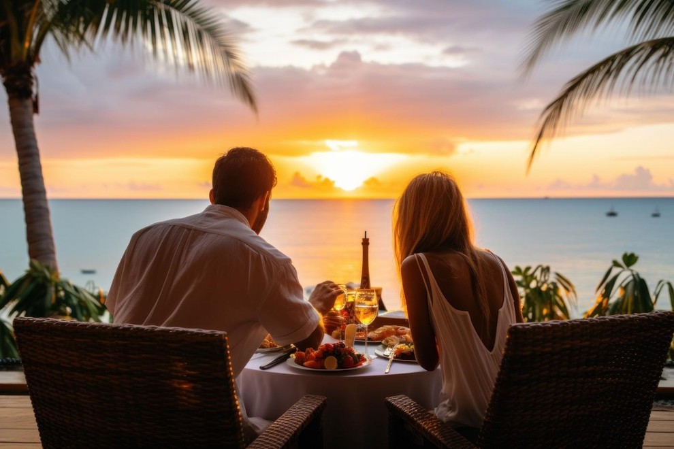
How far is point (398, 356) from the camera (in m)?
2.524
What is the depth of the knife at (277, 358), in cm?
243.4
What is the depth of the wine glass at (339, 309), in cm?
253.7
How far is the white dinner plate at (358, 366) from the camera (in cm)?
233.8
